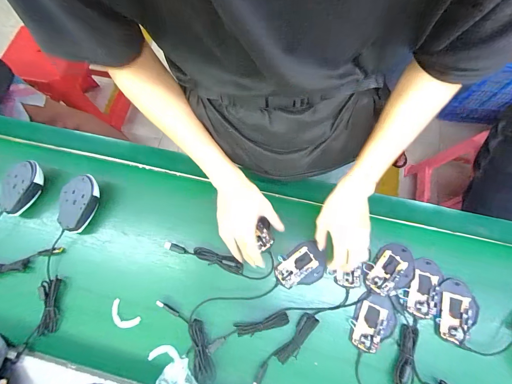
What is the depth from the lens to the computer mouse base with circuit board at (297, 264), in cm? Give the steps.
Opposite edges: (281, 285), (322, 251)
Actual span across the line of sight ≈ 10.6 cm
Apparent span = sqrt((322 - 281)^2 + (285 - 251)^2) = 53 px
Focal length ≈ 260 px
Depth = focal length * actual span / apparent span = 260 * 10.6 / 53 = 52.0 cm
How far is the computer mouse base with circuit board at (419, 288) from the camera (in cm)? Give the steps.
Opposite edges: (434, 262), (412, 315)
Actual span across the line of sight ≈ 10.8 cm
Apparent span = sqrt((434 - 412)^2 + (315 - 262)^2) = 57 px
Depth = focal length * actual span / apparent span = 260 * 10.8 / 57 = 49.3 cm
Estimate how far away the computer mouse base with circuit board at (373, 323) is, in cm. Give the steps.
Opposite edges: (373, 293), (373, 353)
Actual span across the line of sight ≈ 11.0 cm
Apparent span = 353 - 293 = 60 px
Depth = focal length * actual span / apparent span = 260 * 11.0 / 60 = 47.7 cm
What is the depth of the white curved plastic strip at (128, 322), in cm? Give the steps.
Opposite edges: (113, 301), (139, 324)
Actual span across the line of sight ≈ 6.6 cm
Apparent span = sqrt((139 - 113)^2 + (324 - 301)^2) = 35 px
Depth = focal length * actual span / apparent span = 260 * 6.6 / 35 = 49.0 cm
